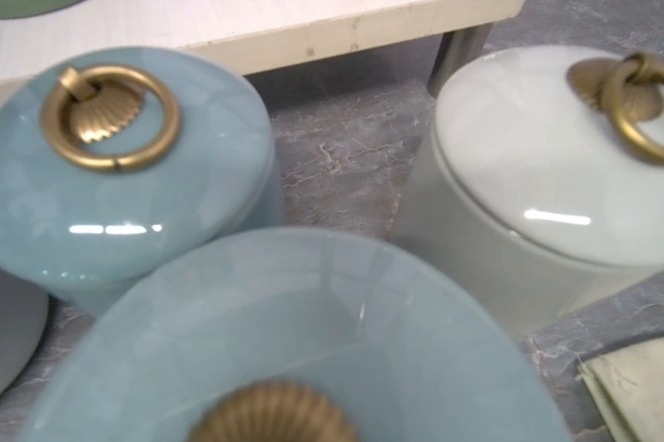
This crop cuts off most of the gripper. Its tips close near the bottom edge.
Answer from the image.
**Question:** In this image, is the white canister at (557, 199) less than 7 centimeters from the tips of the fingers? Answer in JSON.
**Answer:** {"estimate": false}

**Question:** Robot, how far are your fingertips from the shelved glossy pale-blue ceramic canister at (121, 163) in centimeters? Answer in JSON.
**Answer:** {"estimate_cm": 8.5}

